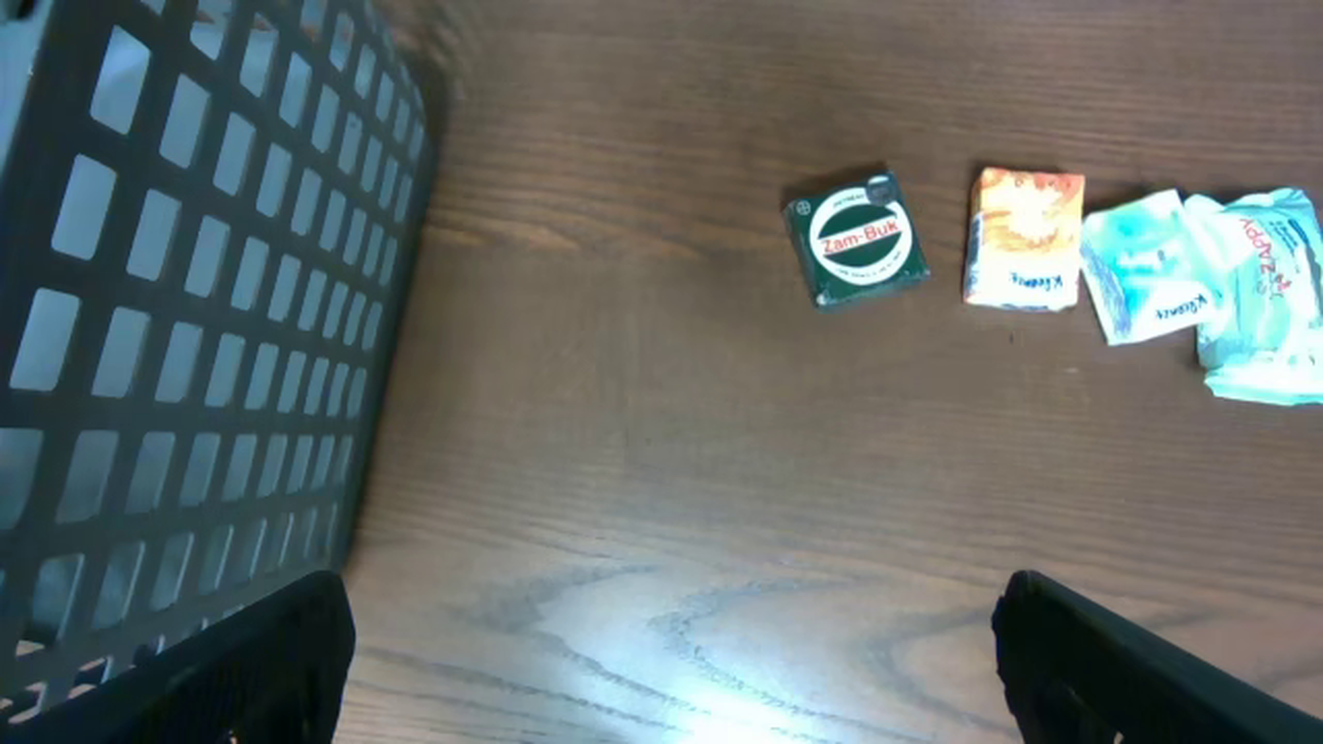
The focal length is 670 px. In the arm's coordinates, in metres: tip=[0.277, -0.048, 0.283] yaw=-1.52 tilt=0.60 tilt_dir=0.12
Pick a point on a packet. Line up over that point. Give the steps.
Packet: at (1262, 342)
Where the gripper would land: (687, 508)
Gap right in the image: about 0.295 m
Gap up in the image: about 0.090 m
Image right, in the arm's axes = (cos(yaw), sin(yaw)) = (cos(-1.52), sin(-1.52)) = (0.051, -0.999)
Image up, in the arm's axes = (-sin(yaw), cos(yaw)) = (0.999, 0.051)
Move = gap right * image right + gap up * image up = 0.295 * (0.051, -0.999) + 0.090 * (0.999, 0.051) = (0.105, -0.290) m
Target = tip + move = (0.277, -0.048) + (0.105, -0.290) = (0.382, -0.338) m
Distance to move = sqrt(0.105^2 + (-0.290)^2) = 0.308 m
Lined up before the move (within 0.02 m)? 0.308 >= 0.02, so no
